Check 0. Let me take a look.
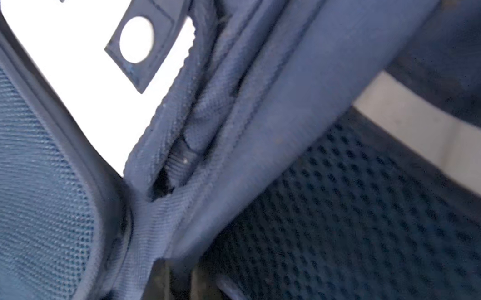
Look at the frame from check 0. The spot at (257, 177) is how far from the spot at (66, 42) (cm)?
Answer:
8.6 centimeters
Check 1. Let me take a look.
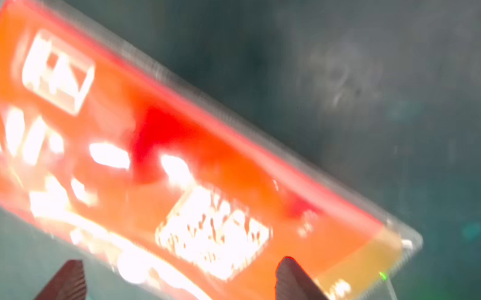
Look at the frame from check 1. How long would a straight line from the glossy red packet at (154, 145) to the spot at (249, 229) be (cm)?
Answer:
4.8 centimeters
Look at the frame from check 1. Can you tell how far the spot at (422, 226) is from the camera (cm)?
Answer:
13.6 centimeters
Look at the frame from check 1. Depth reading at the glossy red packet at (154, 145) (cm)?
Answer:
10.7 centimeters
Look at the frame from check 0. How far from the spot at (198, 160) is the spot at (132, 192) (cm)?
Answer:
3.1 centimeters
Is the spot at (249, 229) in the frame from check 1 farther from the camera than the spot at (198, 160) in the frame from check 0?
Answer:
yes
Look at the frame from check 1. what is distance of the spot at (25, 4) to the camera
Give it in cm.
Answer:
8.5 centimeters
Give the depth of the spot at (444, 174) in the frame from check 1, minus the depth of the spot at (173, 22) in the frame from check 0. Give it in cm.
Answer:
3.9 centimeters
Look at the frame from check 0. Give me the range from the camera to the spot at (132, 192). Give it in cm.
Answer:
11.0 centimeters
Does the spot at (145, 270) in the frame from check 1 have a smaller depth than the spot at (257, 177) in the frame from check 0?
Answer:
no
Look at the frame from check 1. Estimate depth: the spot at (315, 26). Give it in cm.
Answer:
9.7 centimeters
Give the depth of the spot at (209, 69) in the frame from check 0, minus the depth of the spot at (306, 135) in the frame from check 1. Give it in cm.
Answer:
-2.7 centimeters
